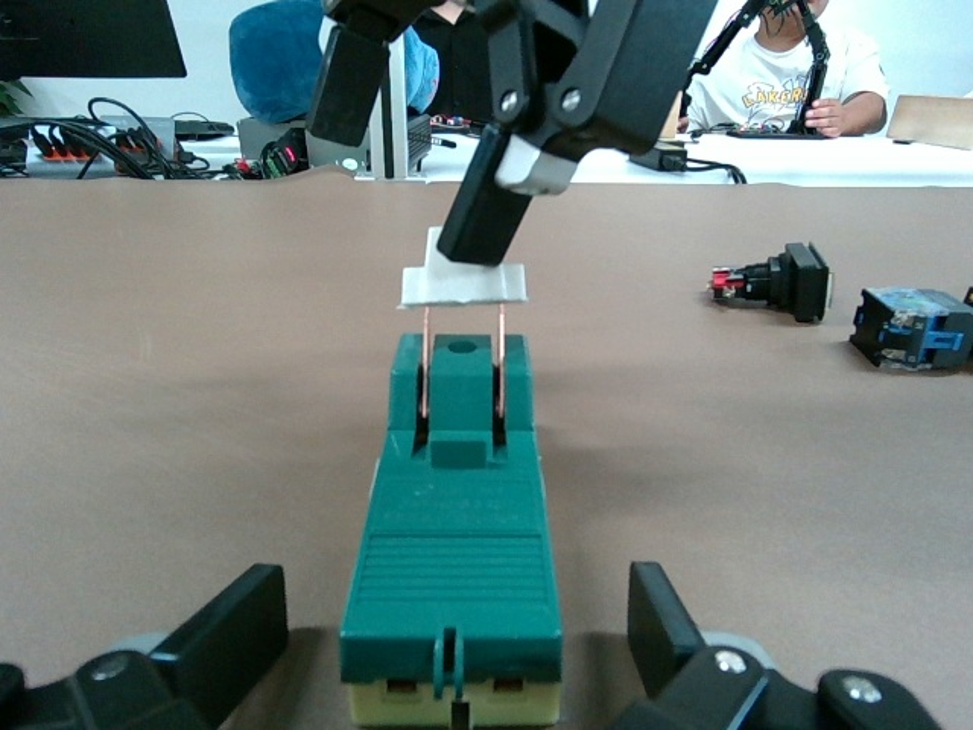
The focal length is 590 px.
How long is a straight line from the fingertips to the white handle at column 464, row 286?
The white handle at column 464, row 286 is 91 millimetres away.

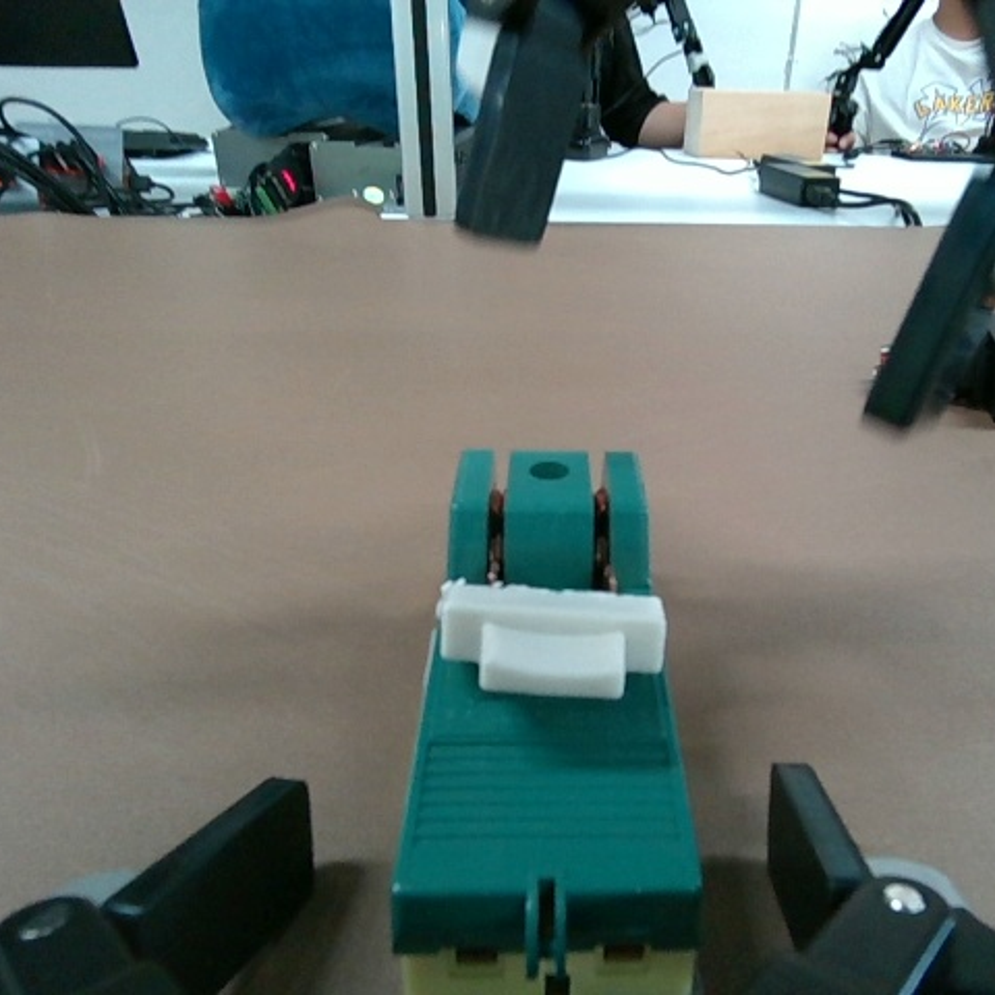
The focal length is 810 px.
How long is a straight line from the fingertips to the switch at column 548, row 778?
The switch at column 548, row 778 is 45 millimetres away.

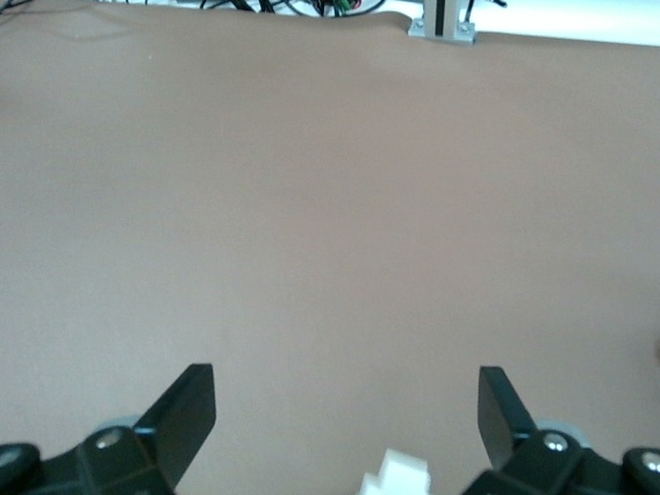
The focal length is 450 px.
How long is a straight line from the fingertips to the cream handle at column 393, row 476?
The cream handle at column 393, row 476 is 126 millimetres away.

